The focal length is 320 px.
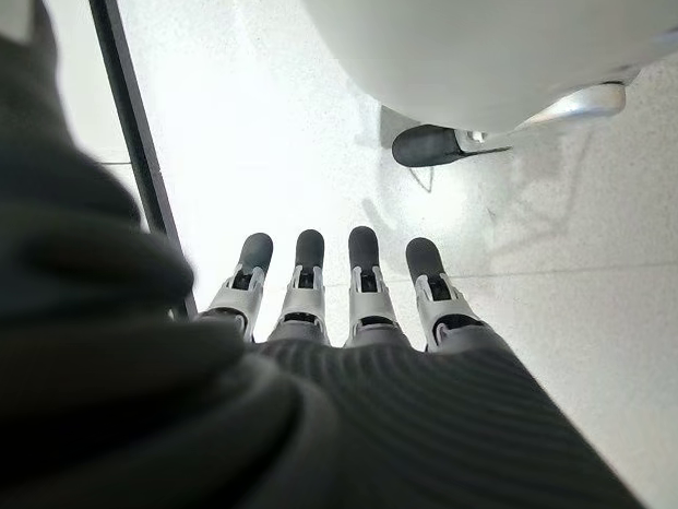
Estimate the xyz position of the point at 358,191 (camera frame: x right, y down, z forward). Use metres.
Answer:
(0.032, -0.106, 0.551)

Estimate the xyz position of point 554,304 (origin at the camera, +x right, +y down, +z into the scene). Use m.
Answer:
(0.315, 0.073, 0.510)

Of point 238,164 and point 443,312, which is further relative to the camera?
point 238,164

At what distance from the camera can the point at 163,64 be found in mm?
553

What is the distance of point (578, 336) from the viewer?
1.690 feet

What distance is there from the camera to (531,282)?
0.510 m

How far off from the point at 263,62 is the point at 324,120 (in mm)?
141

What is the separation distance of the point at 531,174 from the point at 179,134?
57.4 cm

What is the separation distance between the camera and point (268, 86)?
541mm

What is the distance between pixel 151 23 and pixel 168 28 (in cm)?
3.8

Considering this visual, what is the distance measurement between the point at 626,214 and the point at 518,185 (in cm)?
14.9

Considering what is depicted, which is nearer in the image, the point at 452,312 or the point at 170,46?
the point at 452,312

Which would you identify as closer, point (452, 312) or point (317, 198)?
point (452, 312)

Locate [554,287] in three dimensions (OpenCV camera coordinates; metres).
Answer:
(0.313, 0.049, 0.506)

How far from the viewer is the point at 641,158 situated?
46.5cm

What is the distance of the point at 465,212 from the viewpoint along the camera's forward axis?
0.506 metres

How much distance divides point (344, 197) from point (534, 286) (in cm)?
31.7

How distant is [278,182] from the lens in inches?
22.24

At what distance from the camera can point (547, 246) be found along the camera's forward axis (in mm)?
500

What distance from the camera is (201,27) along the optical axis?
0.532m

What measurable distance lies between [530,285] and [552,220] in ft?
0.325
